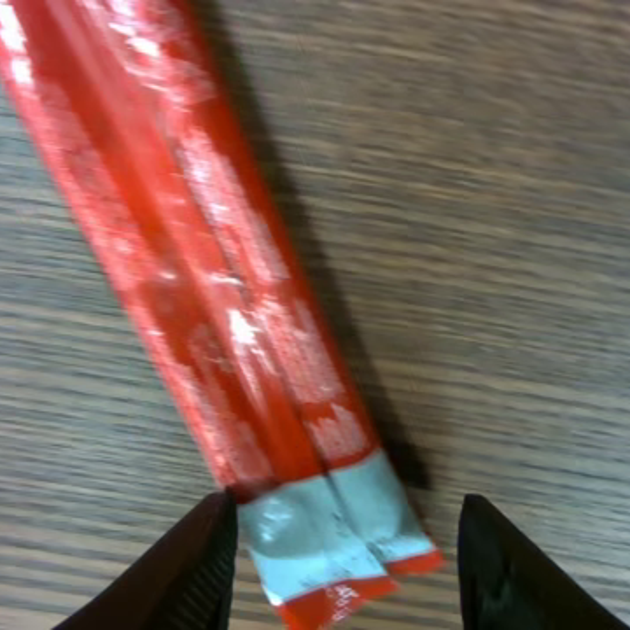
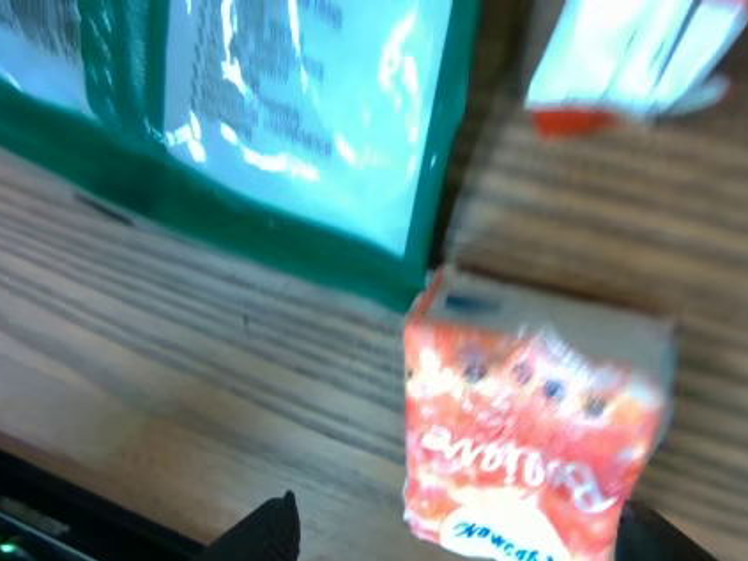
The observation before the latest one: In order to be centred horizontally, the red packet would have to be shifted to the right.
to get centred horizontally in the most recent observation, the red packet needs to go left.
